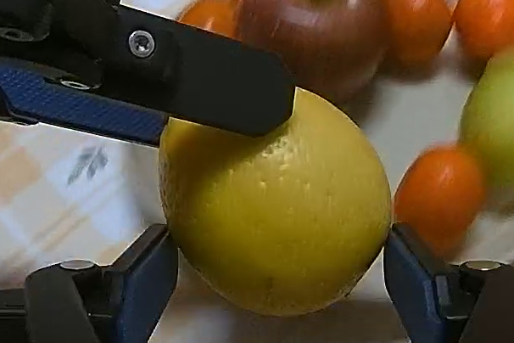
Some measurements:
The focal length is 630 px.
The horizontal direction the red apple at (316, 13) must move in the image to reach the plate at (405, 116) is right.
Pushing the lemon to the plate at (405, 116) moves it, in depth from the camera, farther
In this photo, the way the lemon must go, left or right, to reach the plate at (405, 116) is right.
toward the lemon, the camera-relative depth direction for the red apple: closer
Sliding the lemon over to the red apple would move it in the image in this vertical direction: up.
